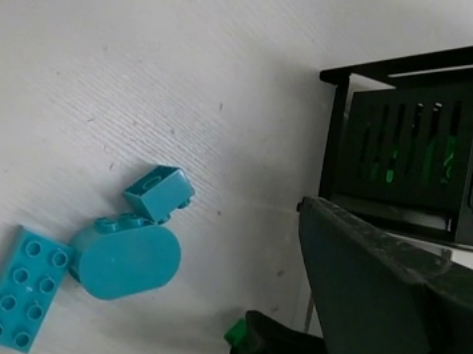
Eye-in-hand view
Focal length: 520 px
Query: is the flat plate near x=24, y=288 left of your jaws? Format: JSON
Result: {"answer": true}
Query: In the image, going from the flat plate near x=24, y=288 to the small brick near x=160, y=189, is the direction up or down? Format: JSON
Result: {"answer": "up"}
Query: relative to the small brick near x=160, y=189, is the flat plate near x=24, y=288 left or right in the picture? Format: JSON
Result: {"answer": "left"}
